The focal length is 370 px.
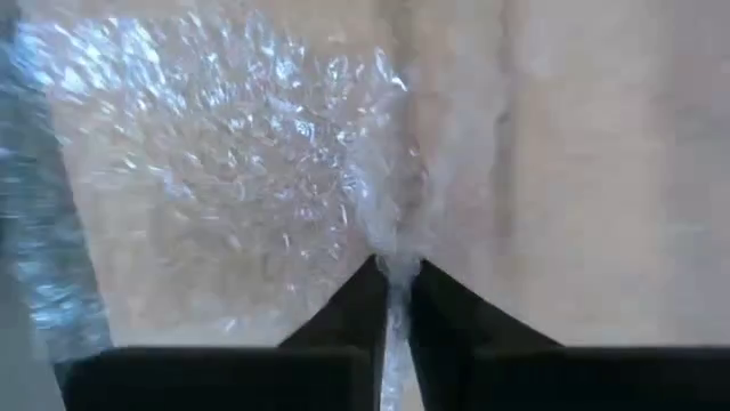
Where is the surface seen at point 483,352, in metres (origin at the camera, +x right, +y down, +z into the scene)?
(0.018, 0.022, 0.055)

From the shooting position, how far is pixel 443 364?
7.1 centimetres

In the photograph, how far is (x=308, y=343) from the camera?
0.057 metres

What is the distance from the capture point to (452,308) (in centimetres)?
7.0

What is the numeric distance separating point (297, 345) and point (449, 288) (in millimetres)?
38

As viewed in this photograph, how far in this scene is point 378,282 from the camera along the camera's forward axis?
0.270 feet

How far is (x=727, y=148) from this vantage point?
0.327 feet

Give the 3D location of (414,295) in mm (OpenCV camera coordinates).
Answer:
(12, 21, 87)

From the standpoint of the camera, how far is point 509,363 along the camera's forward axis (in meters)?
0.047

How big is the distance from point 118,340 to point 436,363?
95 millimetres

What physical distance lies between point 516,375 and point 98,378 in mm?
45

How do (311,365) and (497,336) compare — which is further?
(497,336)

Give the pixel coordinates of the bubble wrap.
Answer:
[392,247]

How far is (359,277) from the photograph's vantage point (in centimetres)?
8.5

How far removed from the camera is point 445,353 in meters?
0.069

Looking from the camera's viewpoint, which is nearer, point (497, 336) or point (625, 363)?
point (625, 363)
